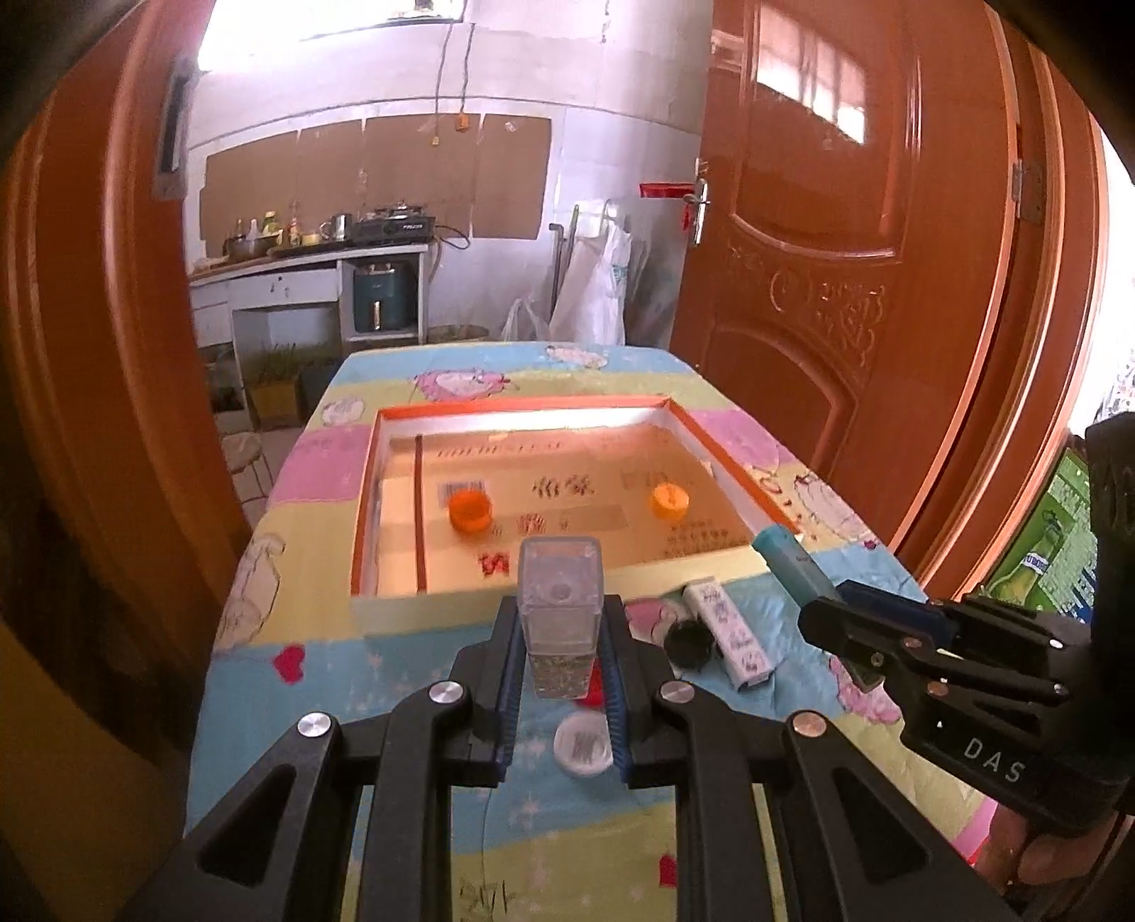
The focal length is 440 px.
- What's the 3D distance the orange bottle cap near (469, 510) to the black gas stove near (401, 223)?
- Around 1.493 m, point to point.
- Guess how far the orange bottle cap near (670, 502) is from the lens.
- Depth: 0.326 m.
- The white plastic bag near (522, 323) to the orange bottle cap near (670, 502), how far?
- Straight line: 1.164 m.
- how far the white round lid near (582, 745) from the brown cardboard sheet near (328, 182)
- Straight line: 2.284 m.
